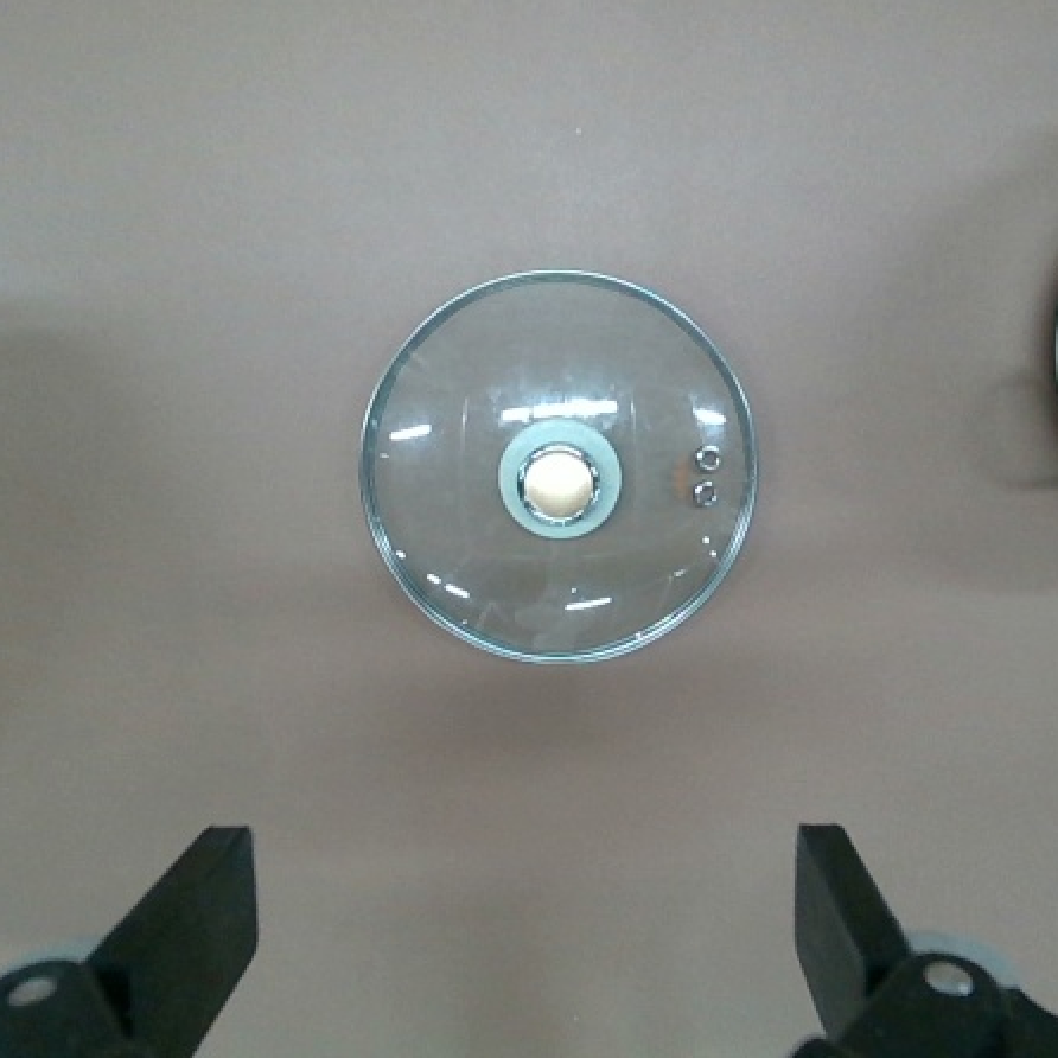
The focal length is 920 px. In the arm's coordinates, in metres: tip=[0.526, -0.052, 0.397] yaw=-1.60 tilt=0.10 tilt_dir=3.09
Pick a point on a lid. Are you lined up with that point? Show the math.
Lid: pixel (561, 459)
Where the gripper would land: (569, 492)
Offset right in the image ≈ -0.005 m
Offset up in the image ≈ 0.019 m
Image right, in the arm's axes = (cos(yaw), sin(yaw)) = (cos(-1.60), sin(-1.60)) = (-0.029, -1.000)
Image up, in the arm's axes = (-sin(yaw), cos(yaw)) = (1.000, -0.029)
Move = offset right · image right + offset up · image up = -0.005 · (-0.029, -1.000) + 0.019 · (1.000, -0.029) = (0.019, 0.004) m
Goal = tip + move = (0.526, -0.052) + (0.019, 0.004) = (0.545, -0.048) m
Distance to move = √(0.019² + 0.004²) = 0.019 m
Lined up (within 0.02 m)? 0.019 < 0.02, so yes
